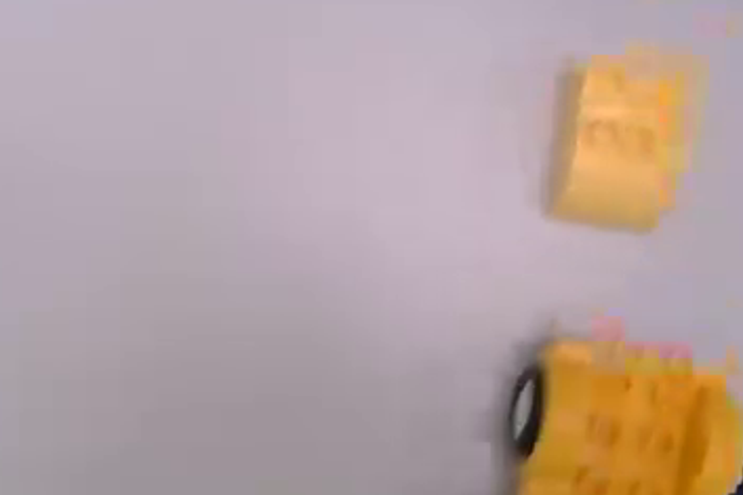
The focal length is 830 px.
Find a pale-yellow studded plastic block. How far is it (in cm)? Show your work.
Location: (628, 110)
Edges: (559, 126), (687, 149)
Size in pixels = √((687 - 559)² + (149 - 126)²) = 130 px
True size ≈ 3.7 cm
Distance = focal length × true size / size in pixels = 830 × 3.7 / 130 = 23.6 cm
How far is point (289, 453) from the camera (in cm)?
25.2
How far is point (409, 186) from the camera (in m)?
0.259
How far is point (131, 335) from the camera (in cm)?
25.6
